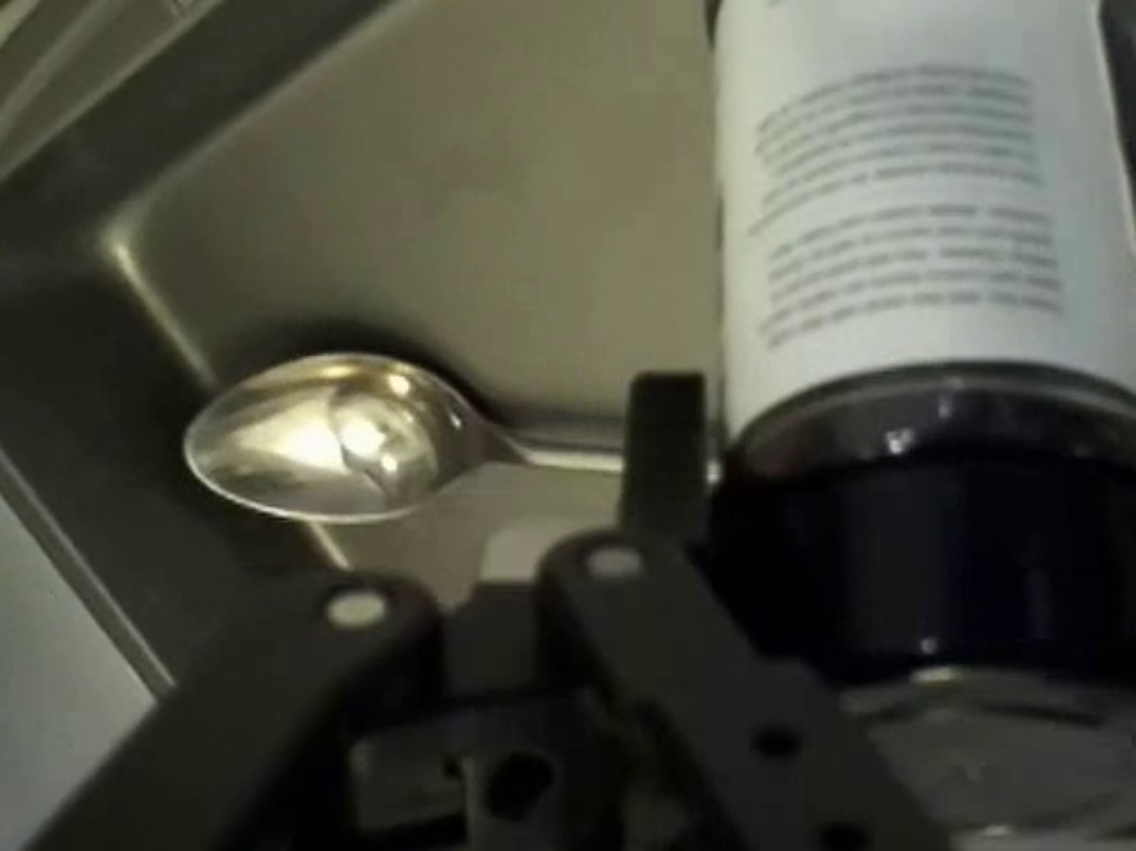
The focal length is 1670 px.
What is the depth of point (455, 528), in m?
0.37
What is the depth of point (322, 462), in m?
0.35
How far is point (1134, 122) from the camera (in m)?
0.31
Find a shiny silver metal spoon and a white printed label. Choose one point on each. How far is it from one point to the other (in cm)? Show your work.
Shiny silver metal spoon: pixel (341, 434), depth ≈ 34.5 cm
White printed label: pixel (929, 224), depth ≈ 15.0 cm
Gap in the image plane ≈ 9.5 cm
Depth gap = 34.5 - 15.0 = 19.5 cm
Distance = sqrt(gap in the image plane^2 + depth gap^2) = sqrt(9.5^2 + 19.5^2) = 21.7 cm
